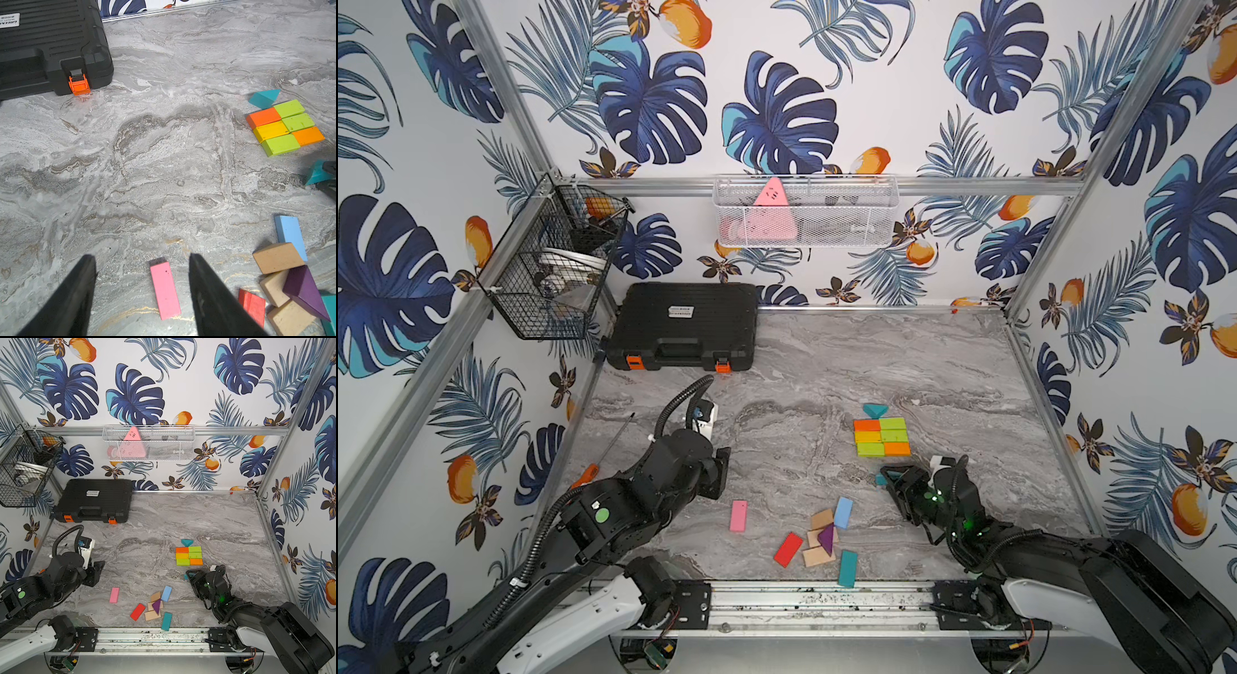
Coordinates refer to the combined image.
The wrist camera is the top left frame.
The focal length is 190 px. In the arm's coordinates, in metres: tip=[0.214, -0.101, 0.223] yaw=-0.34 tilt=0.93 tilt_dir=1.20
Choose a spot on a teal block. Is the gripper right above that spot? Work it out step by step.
Teal block: at (315, 176)
Where the gripper would land: (137, 260)
Error right in the picture ≈ 0.312 m
Error up in the picture ≈ 0.121 m
Picture right, in the arm's axes = (cos(yaw), sin(yaw)) = (cos(-0.34), sin(-0.34)) = (0.943, -0.333)
Picture up, in the arm's axes = (-sin(yaw), cos(yaw)) = (0.333, 0.943)
Move = error right × picture right + error up × picture up = 0.312 × (0.943, -0.333) + 0.121 × (0.333, 0.943) = (0.335, 0.010) m
Target = tip + move = (0.214, -0.101) + (0.335, 0.010) = (0.549, -0.091) m
Length of the move = √(0.335² + 0.010²) = 0.335 m
Lined up (within 0.02 m)? 0.335 ≥ 0.02, so no
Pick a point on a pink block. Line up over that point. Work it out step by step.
Pink block: at (165, 289)
Where the gripper would land: (137, 260)
Error right in the picture ≈ 0.037 m
Error up in the picture ≈ -0.033 m
Picture right, in the arm's axes = (cos(yaw), sin(yaw)) = (cos(-0.34), sin(-0.34)) = (0.943, -0.333)
Picture up, in the arm's axes = (-sin(yaw), cos(yaw)) = (0.333, 0.943)
Move = error right × picture right + error up × picture up = 0.037 × (0.943, -0.333) + (-0.033) × (0.333, 0.943) = (0.024, -0.043) m
Target = tip + move = (0.214, -0.101) + (0.024, -0.043) = (0.238, -0.144) m
Length of the move = √(0.024² + (-0.043)²) = 0.049 m
Lined up before the move (within 0.02 m)? 0.049 ≥ 0.02, so no
